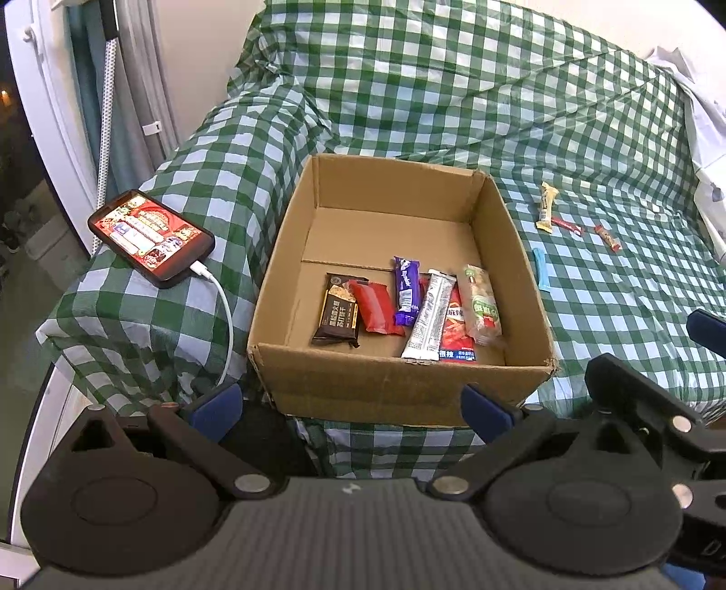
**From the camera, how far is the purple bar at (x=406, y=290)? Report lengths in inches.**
16.4 in

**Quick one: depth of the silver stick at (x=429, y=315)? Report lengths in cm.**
39.4 cm

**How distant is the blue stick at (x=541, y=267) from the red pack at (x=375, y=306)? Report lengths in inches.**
13.1 in

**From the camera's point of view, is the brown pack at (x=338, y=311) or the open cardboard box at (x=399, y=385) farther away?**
the brown pack

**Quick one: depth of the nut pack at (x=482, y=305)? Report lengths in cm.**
39.0 cm

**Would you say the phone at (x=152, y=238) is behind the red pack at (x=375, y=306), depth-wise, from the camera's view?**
no

